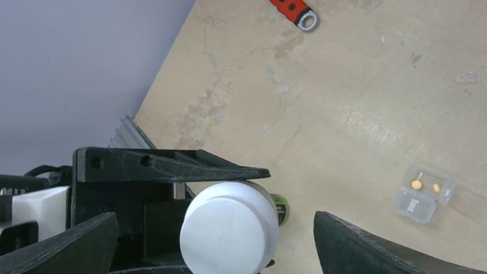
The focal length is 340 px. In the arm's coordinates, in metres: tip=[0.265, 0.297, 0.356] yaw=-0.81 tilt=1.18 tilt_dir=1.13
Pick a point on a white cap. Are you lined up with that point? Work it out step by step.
White cap: at (229, 233)
Where the gripper would land, going straight down: (223, 211)
Offset right in the image ≈ 0.001 m
Offset up in the image ≈ -0.009 m
Image right, in the arm's axes = (cos(yaw), sin(yaw)) = (cos(-0.81), sin(-0.81)) = (0.689, -0.724)
Image up, in the arm's axes = (-sin(yaw), cos(yaw)) = (0.724, 0.689)
Move = offset right · image right + offset up · image up = 0.001 · (0.689, -0.724) + (-0.009) · (0.724, 0.689) = (-0.006, -0.007) m
Target = tip + move = (0.265, 0.297) + (-0.006, -0.007) = (0.259, 0.290) m
Distance to move = √((-0.006)² + (-0.007)²) = 0.009 m
Lined up (within 0.02 m)? 0.009 < 0.02, so yes
